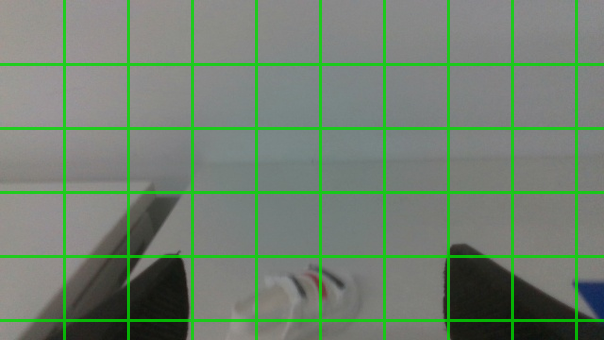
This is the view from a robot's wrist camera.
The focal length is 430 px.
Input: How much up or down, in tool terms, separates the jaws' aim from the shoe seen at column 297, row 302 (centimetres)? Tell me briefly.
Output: Roughly 14.4 centimetres down.
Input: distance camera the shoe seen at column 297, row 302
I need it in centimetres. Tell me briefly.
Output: 33.4 centimetres from the camera.
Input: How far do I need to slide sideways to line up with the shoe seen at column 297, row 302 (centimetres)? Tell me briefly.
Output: Roughly 0.7 centimetres to the left.
